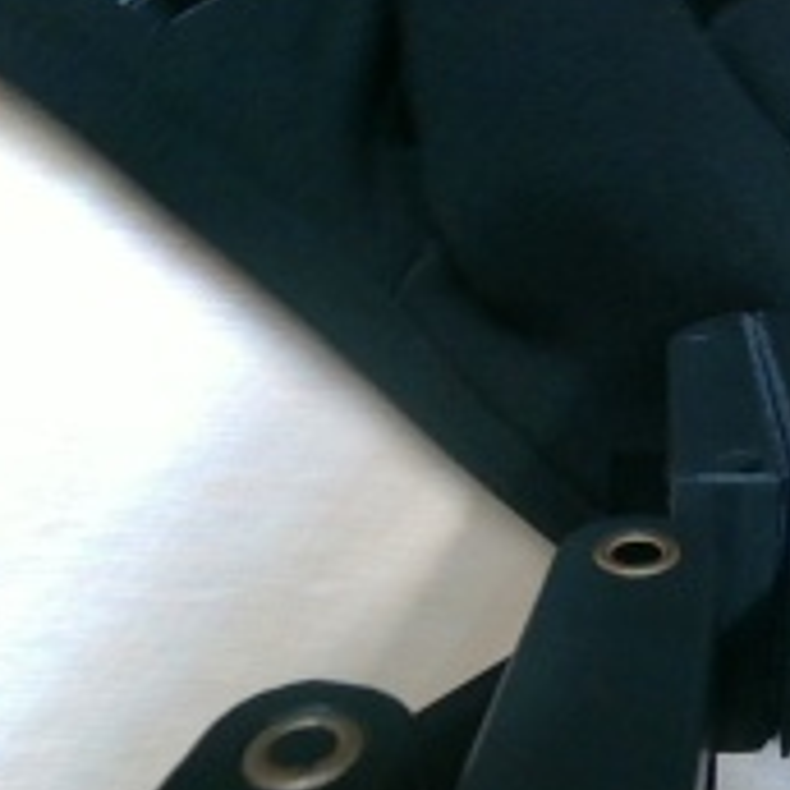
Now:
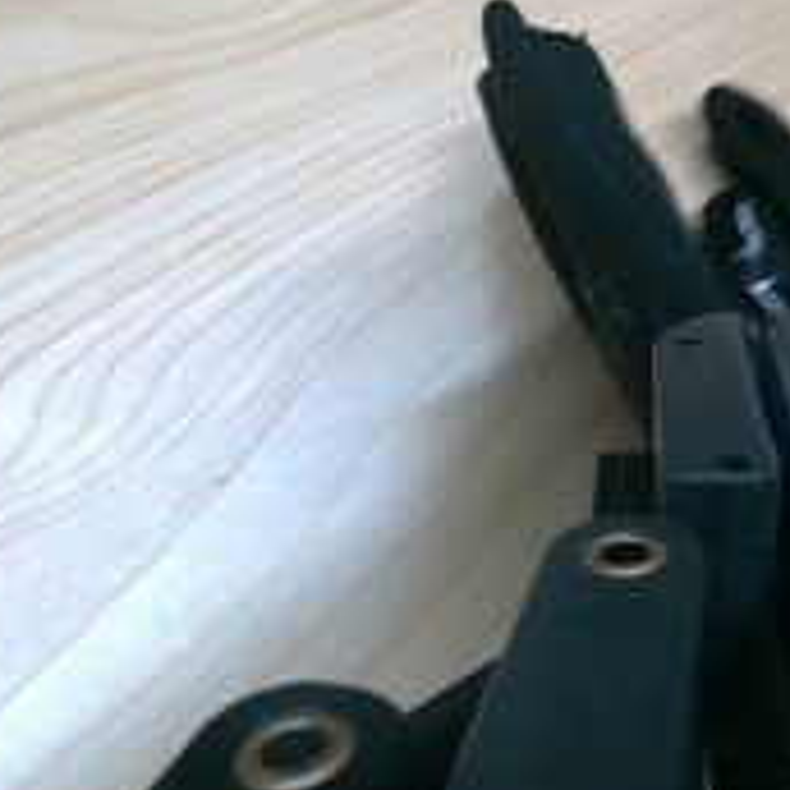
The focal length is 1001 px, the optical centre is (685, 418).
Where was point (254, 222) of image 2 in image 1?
out of view
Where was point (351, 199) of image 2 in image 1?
out of view
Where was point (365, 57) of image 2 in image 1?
out of view
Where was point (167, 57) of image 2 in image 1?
out of view
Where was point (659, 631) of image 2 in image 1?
on the gripper
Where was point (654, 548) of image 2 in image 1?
on the gripper
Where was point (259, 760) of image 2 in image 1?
on the gripper
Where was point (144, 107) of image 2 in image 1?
out of view
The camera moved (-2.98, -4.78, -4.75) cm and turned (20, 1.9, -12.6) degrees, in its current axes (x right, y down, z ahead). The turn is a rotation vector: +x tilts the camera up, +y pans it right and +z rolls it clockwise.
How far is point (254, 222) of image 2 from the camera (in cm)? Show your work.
In image 1: out of view, so can't triangulate
Depth by eye ≈ 19.3 cm
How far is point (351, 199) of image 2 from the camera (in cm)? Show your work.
In image 1: out of view, so can't triangulate
Depth by eye ≈ 20.3 cm
